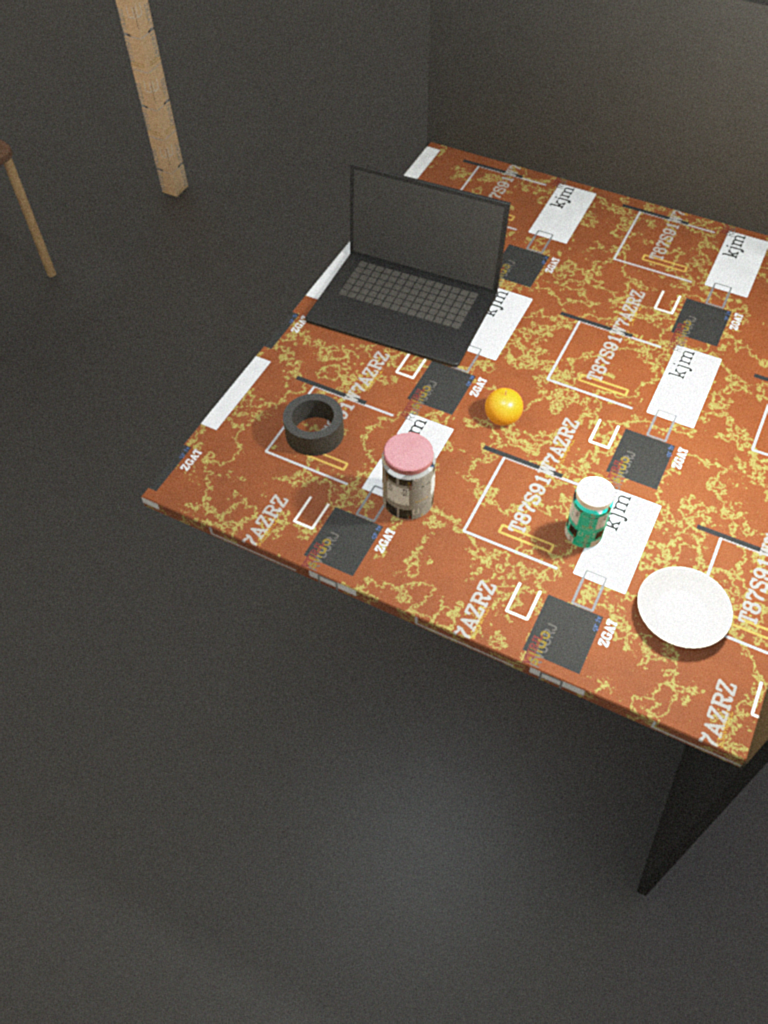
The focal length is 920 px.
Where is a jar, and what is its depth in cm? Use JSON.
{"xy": [589, 512], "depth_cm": 144.1}
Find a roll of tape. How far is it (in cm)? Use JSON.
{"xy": [313, 410], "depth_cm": 168.5}
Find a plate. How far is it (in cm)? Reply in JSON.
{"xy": [685, 607], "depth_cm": 145.3}
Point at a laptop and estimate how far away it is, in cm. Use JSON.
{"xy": [415, 266], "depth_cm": 190.6}
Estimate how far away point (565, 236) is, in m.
1.993
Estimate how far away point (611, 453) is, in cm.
164.1
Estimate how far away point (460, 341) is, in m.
1.794
